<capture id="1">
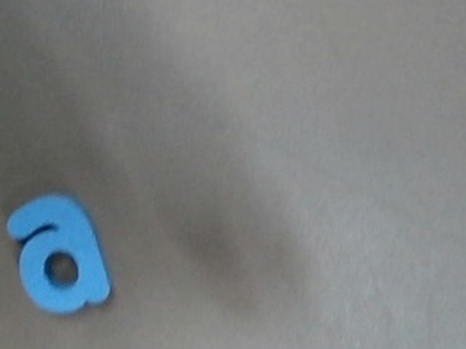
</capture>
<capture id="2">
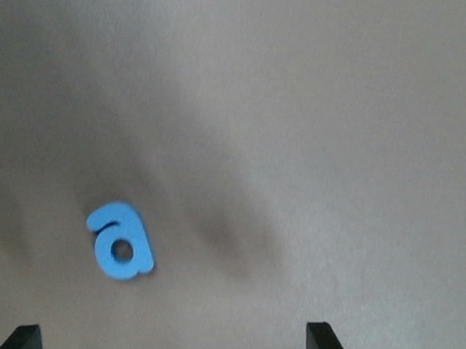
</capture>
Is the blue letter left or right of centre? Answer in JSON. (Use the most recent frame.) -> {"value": "left"}
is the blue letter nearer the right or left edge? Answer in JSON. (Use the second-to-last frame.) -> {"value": "left"}
